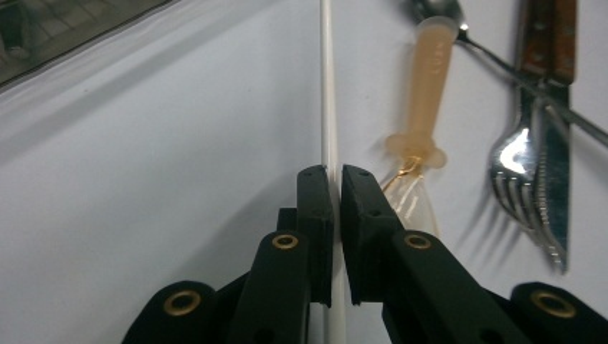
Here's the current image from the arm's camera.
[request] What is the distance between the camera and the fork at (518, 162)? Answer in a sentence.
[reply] The range from the camera to the fork at (518, 162) is 14.5 centimetres.
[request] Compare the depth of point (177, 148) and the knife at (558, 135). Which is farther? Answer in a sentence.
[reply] Comparing point (177, 148) with the knife at (558, 135), the object at greater depth is the knife at (558, 135).
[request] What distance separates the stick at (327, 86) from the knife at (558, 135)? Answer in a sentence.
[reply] The actual distance between the stick at (327, 86) and the knife at (558, 135) is close to 11.7 centimetres.
